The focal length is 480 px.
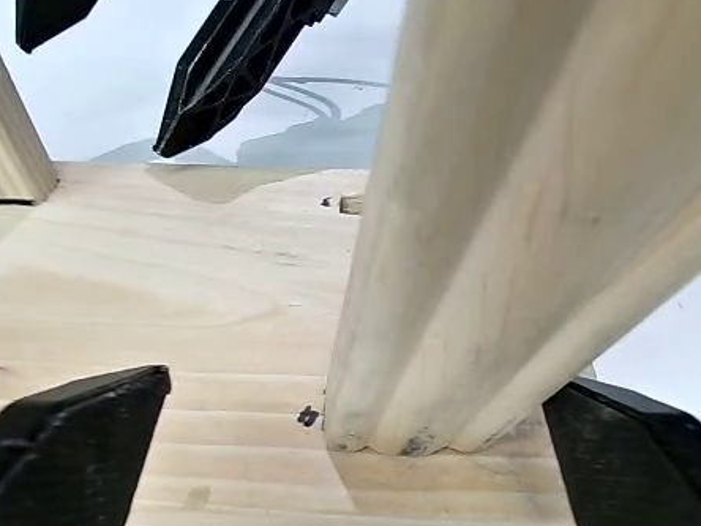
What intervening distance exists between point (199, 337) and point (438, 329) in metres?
0.09

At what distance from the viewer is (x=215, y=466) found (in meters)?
0.11

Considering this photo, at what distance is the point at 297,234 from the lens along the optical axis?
0.661 ft

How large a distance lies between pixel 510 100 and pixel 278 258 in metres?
0.15

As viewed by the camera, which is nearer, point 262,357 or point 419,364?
point 419,364

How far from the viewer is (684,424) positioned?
63 mm

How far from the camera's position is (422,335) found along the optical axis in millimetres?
75

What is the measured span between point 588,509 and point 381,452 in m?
0.06

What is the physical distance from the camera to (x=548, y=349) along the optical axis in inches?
2.79

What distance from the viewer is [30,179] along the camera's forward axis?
215 mm

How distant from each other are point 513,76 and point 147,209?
0.19m

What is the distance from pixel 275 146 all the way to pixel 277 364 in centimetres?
16.1

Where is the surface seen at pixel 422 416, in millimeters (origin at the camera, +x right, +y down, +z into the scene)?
(18, 38, 113)

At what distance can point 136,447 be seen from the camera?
8.4cm

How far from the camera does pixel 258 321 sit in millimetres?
157

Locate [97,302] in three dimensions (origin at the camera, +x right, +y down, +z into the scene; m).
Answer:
(-0.081, 0.013, 0.156)

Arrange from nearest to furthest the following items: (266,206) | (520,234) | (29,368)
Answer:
(520,234), (29,368), (266,206)

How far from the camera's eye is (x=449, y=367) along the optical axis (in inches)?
3.53

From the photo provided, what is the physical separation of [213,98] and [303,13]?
5.5 cm

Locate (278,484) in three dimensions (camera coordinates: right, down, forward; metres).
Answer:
(-0.017, 0.053, 0.108)

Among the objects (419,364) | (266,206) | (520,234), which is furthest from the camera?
(266,206)

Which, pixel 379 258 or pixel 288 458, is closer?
pixel 379 258
